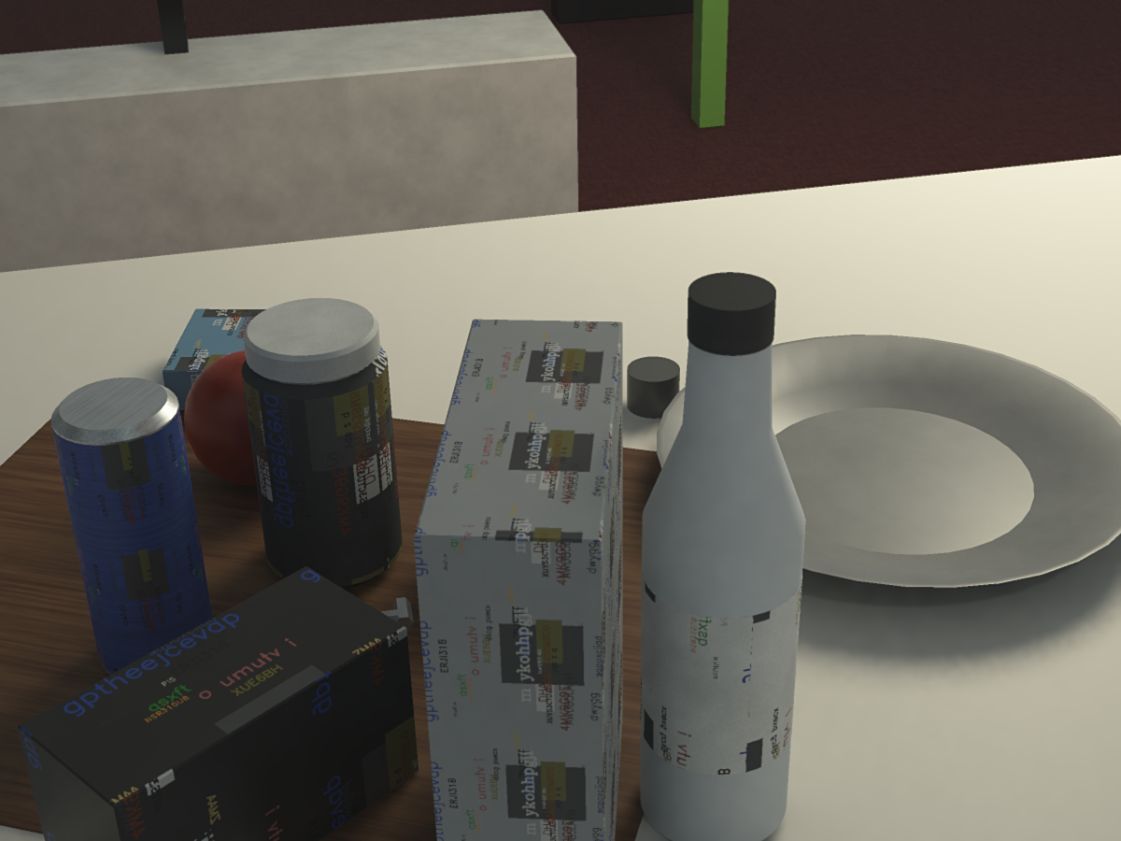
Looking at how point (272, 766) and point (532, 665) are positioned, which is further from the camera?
point (272, 766)

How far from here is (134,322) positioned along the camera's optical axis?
1.06 meters

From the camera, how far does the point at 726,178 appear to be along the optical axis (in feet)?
9.61

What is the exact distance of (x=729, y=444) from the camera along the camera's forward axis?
573 millimetres

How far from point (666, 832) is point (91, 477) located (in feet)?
0.91

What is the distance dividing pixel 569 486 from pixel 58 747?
0.22m

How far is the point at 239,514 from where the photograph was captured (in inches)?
34.14

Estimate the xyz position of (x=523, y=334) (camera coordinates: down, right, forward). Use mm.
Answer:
(-32, -14, 612)

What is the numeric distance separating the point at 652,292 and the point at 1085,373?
0.28 metres

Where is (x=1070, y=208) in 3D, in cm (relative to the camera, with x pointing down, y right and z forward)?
(-15.3, 36.9, 119.4)

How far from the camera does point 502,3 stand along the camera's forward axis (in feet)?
12.75

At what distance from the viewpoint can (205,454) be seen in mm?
862

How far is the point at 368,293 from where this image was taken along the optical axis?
1095mm

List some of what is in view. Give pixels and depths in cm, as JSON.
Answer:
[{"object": "box", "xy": [526, 586], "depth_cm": 50.6}, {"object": "bottle", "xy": [721, 585], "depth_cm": 58.7}]

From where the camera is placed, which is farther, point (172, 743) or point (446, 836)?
point (172, 743)

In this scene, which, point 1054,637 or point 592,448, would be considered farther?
point 1054,637

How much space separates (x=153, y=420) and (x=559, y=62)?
5.842 feet

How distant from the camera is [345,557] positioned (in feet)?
2.60
